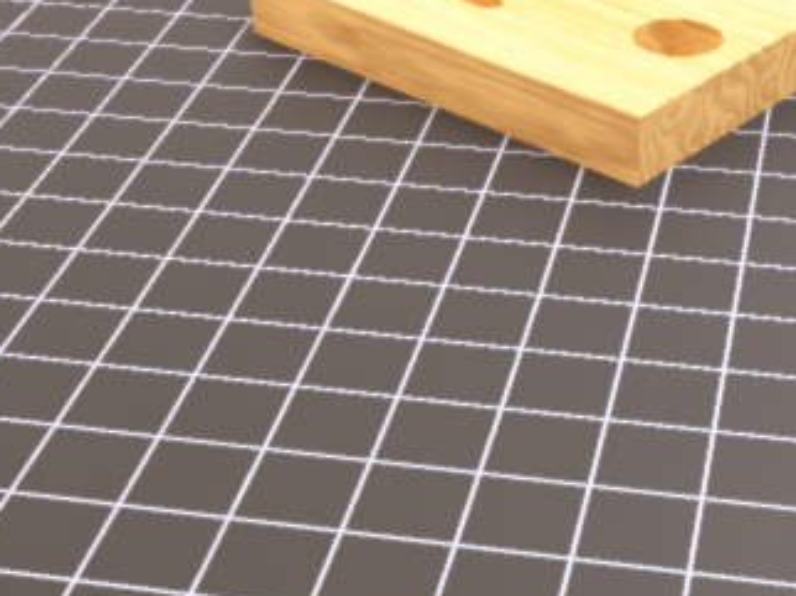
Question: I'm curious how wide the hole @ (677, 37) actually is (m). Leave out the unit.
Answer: 0.020

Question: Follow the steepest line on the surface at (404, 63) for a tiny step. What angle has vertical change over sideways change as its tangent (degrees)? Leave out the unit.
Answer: 90

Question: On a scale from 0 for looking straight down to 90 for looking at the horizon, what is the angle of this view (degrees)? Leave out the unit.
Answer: 57

